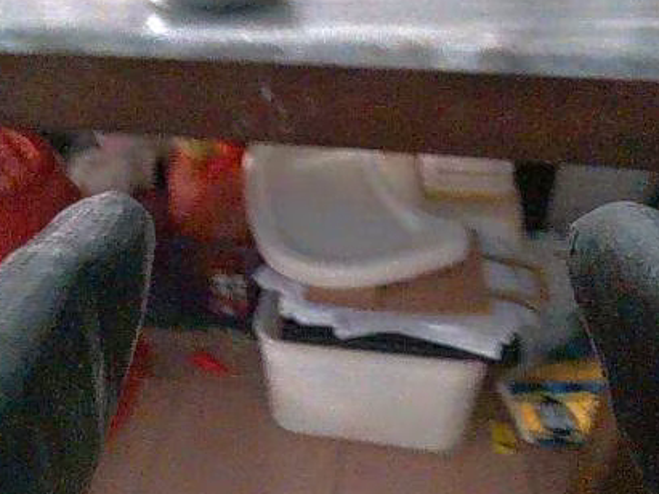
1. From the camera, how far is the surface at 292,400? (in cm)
The depth is 95.2cm.
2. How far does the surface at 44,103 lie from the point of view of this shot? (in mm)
Depth: 470mm.
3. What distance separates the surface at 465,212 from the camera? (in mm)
The depth is 966mm.
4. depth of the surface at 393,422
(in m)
The camera is 0.948m from the surface at 393,422.
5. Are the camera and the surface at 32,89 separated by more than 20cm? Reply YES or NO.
YES.
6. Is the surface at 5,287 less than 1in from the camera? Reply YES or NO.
NO.
